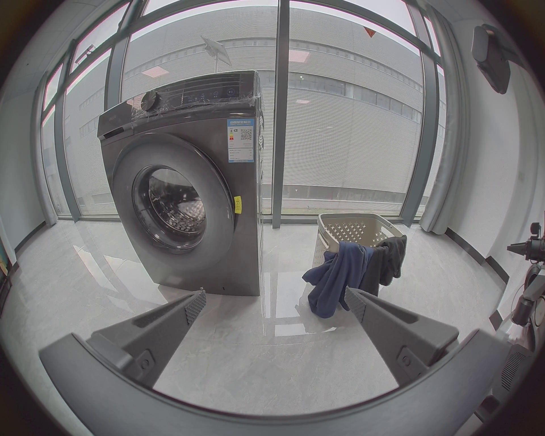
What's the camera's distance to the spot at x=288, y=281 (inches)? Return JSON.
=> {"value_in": 29.9}
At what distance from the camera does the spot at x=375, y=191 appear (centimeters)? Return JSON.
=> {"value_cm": 127.6}
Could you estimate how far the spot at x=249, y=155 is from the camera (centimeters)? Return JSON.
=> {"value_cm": 35.9}
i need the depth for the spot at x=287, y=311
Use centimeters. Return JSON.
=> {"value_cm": 60.2}
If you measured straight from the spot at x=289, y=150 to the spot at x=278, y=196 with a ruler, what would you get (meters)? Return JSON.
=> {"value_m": 0.382}
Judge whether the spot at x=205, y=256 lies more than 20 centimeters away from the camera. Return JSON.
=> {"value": true}
